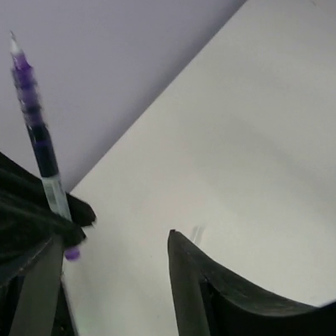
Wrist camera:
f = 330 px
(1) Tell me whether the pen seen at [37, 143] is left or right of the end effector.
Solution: Left, as far as I can tell.
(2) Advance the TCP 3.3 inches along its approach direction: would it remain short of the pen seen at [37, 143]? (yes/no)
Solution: No
